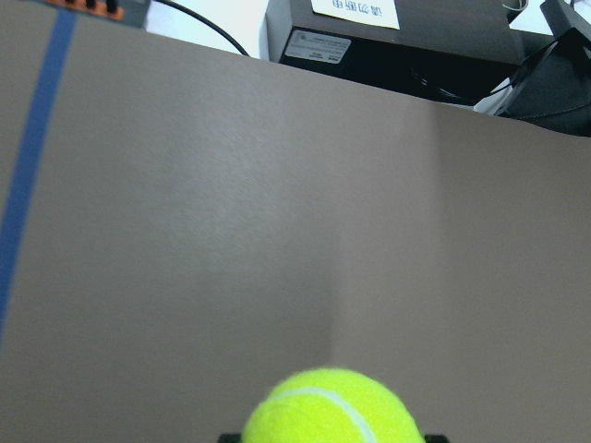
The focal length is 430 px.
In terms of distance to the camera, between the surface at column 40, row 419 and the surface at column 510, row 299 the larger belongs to the surface at column 510, row 299.
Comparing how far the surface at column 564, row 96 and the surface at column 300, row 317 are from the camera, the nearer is the surface at column 300, row 317.
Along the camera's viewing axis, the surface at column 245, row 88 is 26.7 cm out.
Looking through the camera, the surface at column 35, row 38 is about 23.6 cm away.
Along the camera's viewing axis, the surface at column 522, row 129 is 33.1 cm out.
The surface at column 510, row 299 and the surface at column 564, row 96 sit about 28.9 cm from each other.
